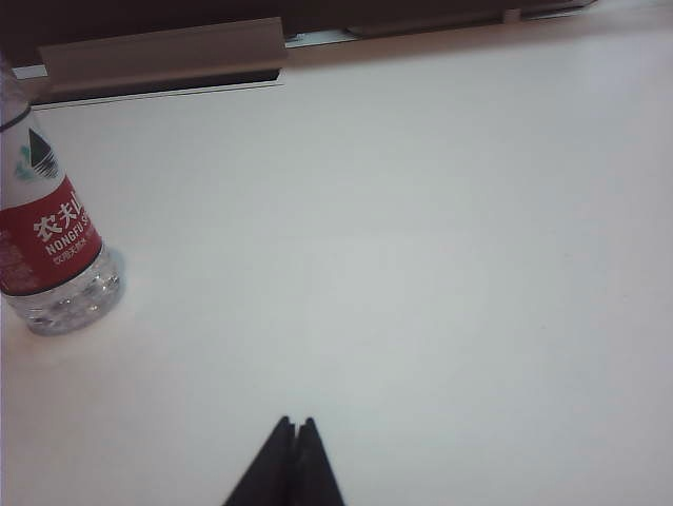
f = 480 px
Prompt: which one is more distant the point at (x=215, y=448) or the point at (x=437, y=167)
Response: The point at (x=437, y=167) is further.

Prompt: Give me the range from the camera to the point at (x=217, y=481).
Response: 21.2 centimeters from the camera.

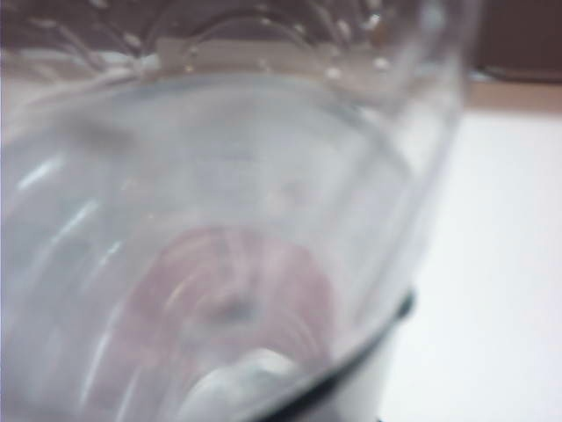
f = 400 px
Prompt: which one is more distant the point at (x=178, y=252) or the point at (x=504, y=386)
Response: The point at (x=178, y=252) is further.

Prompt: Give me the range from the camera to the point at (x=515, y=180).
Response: 34.6 centimeters from the camera.

